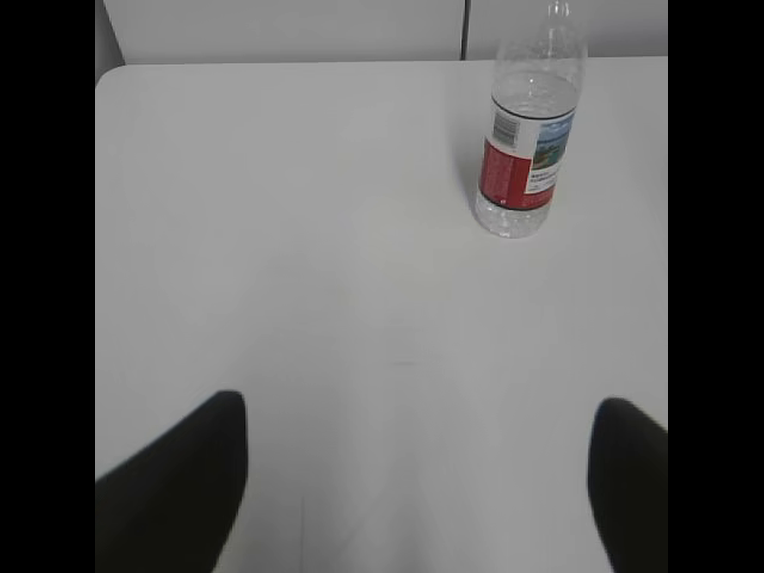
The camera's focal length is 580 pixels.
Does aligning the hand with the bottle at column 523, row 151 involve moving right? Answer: Yes
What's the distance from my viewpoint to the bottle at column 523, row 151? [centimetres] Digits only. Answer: 43.0
